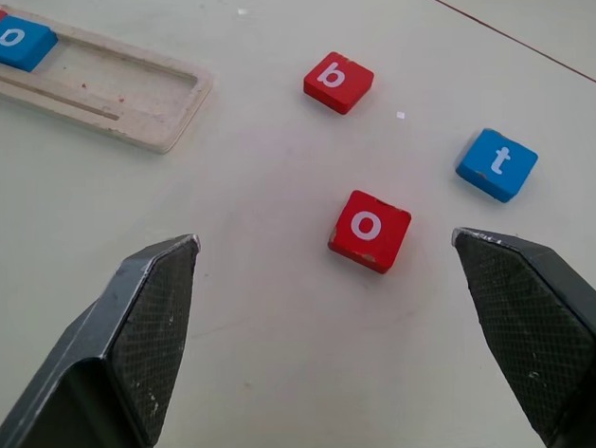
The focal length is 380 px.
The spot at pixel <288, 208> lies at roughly 0.19 m from the camera.
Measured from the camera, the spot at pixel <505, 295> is 0.08 m away.
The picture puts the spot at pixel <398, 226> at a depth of 0.17 m.
